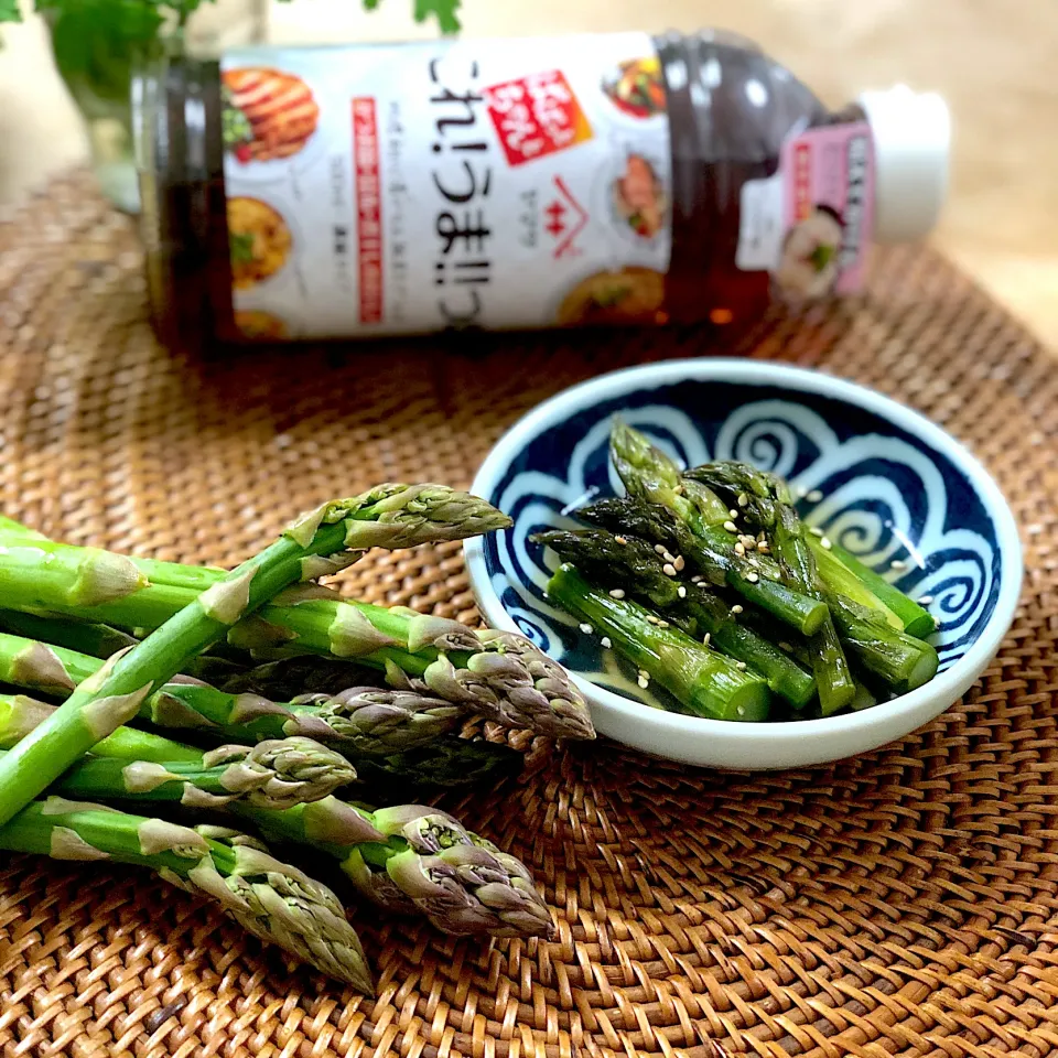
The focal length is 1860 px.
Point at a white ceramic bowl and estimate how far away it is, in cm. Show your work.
Position in the image: (813, 452)
Opposite edges: (474, 492), (1021, 562)
Size in pixels = sqrt((1021 - 474)^2 + (562 - 492)^2) = 551 px
Physical size ≈ 11.6 cm
Depth = focal length * physical size / size in pixels = 1860 * 11.6 / 551 = 39.2 cm
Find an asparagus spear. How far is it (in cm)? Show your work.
Position in the image: (418, 865)
Opposite edges: (235, 806), (550, 916)
Size in pixels = sqrt((550 - 235)^2 + (916 - 806)^2) = 334 px
Physical size ≈ 5.8 cm
Depth = focal length * physical size / size in pixels = 1860 * 5.8 / 334 = 32.3 cm
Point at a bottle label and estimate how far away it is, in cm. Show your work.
Position in the image: (446, 185)
Opposite edges: (228, 195), (668, 175)
Size in pixels = sqrt((668 - 228)^2 + (195 - 175)^2) = 440 px
Physical size ≈ 9.9 cm
Depth = focal length * physical size / size in pixels = 1860 * 9.9 / 440 = 41.9 cm
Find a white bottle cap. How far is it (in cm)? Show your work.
Position in the image: (907, 161)
Opposite edges: (906, 85), (907, 241)
Size in pixels = sqrt((907 - 906)^2 + (241 - 85)^2) = 156 px
Physical size ≈ 3.6 cm
Depth = focal length * physical size / size in pixels = 1860 * 3.6 / 156 = 42.9 cm
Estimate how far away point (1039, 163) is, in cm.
56.0
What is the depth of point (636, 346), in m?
0.45
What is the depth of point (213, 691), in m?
0.34
